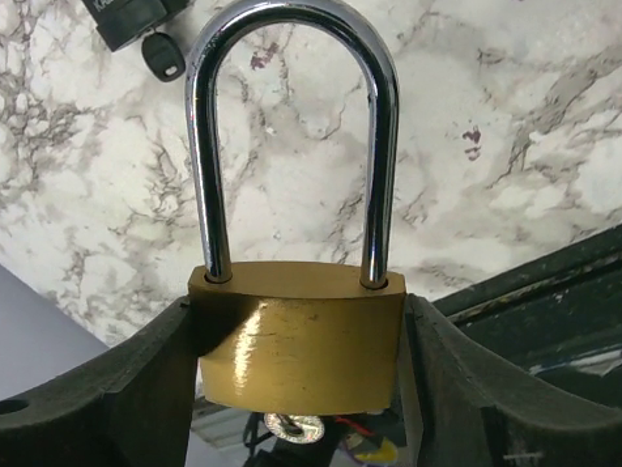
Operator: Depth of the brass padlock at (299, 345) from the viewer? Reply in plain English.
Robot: Relative to the camera, the brass padlock at (299, 345) sits at a depth of 13.3 centimeters.
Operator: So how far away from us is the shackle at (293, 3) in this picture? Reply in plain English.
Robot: The image puts the shackle at (293, 3) at a depth of 9.7 centimeters.
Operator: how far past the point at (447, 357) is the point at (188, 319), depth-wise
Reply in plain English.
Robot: The point at (188, 319) is more remote from the camera than the point at (447, 357) by 3.3 centimeters.
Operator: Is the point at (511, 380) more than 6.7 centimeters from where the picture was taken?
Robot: Yes.
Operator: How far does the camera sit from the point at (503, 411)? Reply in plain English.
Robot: The depth of the point at (503, 411) is 6.9 centimeters.
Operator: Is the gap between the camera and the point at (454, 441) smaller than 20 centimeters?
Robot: Yes.
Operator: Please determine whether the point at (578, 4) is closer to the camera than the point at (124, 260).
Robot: Yes.
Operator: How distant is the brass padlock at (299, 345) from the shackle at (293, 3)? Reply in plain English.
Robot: Straight-line distance, the shackle at (293, 3) to the brass padlock at (299, 345): 8.1 centimeters.
